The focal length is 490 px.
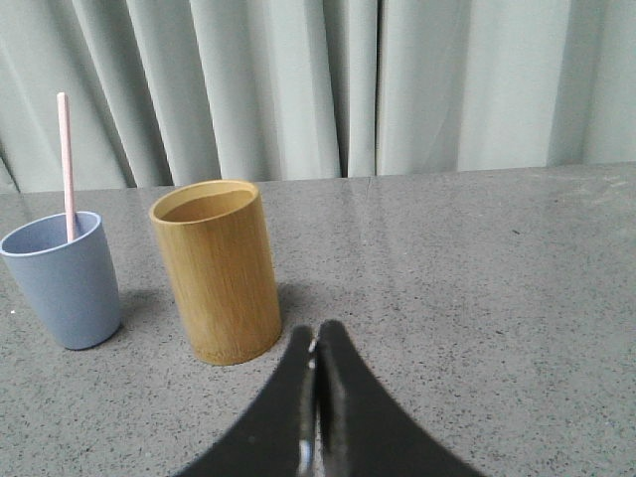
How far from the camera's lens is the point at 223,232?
33.9 cm

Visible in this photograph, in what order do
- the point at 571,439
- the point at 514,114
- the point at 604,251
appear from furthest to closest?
the point at 514,114, the point at 604,251, the point at 571,439

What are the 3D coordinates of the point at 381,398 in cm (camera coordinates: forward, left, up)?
(8.0, -1.1, -2.8)

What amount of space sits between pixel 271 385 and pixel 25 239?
413 mm

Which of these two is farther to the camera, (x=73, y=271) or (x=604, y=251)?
(x=604, y=251)

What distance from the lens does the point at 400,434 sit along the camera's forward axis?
0.069 meters

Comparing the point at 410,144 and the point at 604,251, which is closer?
the point at 604,251

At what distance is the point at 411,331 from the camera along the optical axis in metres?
0.402

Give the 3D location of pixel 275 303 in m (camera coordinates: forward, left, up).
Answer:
(0.401, 0.032, -0.063)

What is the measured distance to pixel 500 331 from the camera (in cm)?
39.0

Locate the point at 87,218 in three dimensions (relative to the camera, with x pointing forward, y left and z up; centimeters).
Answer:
(43.3, 19.9, 0.8)

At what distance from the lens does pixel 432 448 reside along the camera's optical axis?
6.6cm

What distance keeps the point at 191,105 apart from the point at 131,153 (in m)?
0.124

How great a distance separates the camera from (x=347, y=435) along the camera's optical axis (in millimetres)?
71

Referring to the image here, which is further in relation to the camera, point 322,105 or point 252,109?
point 252,109

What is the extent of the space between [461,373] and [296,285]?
0.184m

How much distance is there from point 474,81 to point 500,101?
4.4 centimetres

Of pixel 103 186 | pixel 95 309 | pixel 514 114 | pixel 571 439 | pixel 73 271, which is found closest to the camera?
pixel 571 439

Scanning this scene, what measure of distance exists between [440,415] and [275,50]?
0.530m

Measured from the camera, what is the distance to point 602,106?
2.162 ft

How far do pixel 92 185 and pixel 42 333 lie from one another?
40.2 centimetres

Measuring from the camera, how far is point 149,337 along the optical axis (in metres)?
0.434

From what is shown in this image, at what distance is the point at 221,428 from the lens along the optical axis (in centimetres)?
33.4
